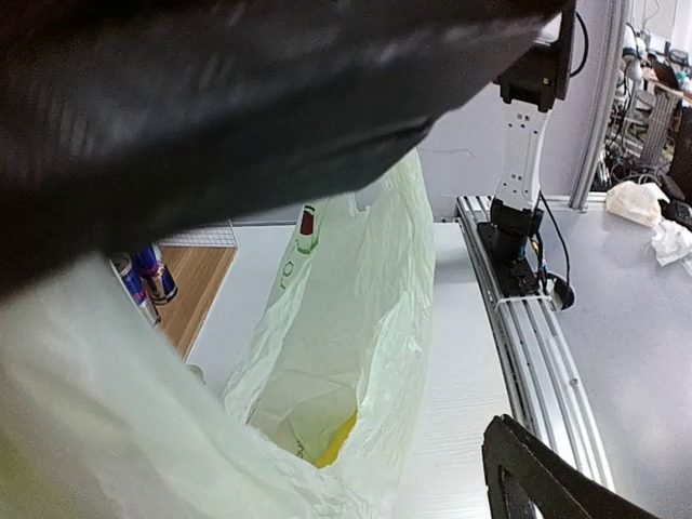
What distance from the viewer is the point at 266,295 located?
0.627 metres

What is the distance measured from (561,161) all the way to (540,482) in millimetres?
836

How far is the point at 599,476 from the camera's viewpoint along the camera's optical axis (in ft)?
1.036

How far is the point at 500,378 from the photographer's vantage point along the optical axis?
46.4 centimetres

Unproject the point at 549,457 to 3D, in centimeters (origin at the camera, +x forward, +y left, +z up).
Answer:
(6.6, -5.0, -4.7)

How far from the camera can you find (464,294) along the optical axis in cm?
59.6

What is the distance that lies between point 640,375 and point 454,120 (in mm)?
568

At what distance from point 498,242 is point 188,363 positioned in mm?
556

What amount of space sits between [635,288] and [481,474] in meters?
0.478

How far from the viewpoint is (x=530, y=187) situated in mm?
478

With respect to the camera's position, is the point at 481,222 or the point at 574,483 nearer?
the point at 574,483

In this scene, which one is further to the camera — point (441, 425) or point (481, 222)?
point (481, 222)

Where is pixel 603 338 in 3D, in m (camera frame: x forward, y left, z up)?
(0.473, -0.430, -0.137)

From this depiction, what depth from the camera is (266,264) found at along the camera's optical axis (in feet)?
2.272

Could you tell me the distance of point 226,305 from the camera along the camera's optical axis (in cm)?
61.4

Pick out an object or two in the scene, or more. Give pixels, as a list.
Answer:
- yellow banana [338, 438]

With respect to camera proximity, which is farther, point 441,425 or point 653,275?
point 653,275

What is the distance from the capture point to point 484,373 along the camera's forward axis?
0.474 meters
